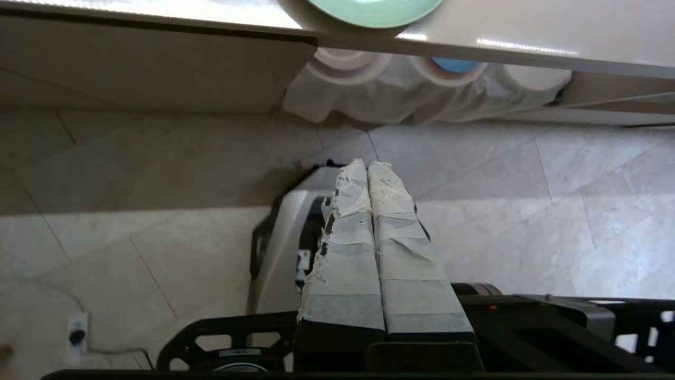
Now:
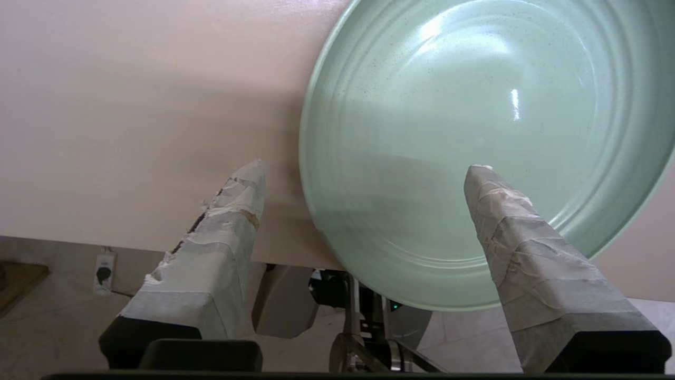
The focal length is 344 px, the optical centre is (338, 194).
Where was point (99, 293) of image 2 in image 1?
[73, 360]
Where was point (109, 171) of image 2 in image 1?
out of view
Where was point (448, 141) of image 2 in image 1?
out of view
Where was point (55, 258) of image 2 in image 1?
[20, 335]
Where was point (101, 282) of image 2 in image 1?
[75, 345]
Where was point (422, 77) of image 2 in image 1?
out of view
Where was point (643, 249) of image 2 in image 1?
[506, 24]
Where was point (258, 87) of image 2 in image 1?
out of view
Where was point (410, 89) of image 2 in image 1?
out of view
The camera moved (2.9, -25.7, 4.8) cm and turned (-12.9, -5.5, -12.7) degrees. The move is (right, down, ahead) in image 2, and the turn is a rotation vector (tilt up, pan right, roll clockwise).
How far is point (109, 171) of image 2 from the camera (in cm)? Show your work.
Match in image 1: out of view, so can't triangulate
Estimated depth ≈ 18.2 cm
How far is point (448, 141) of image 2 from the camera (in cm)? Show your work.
Match in image 1: out of view, so can't triangulate
Estimated depth ≈ 20.0 cm
